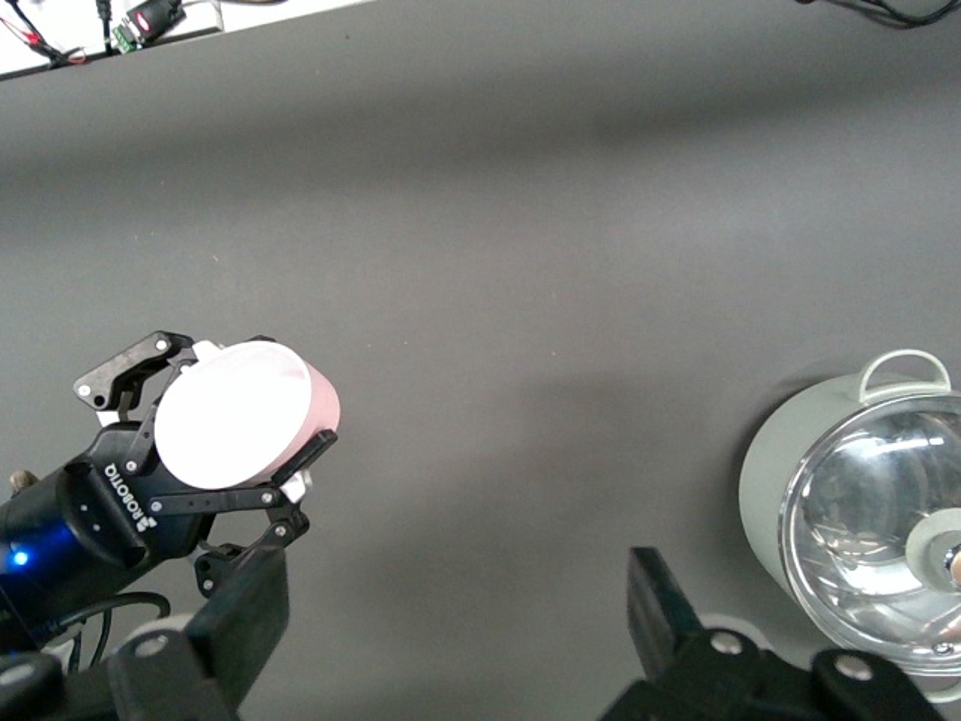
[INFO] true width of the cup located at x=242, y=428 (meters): 0.098
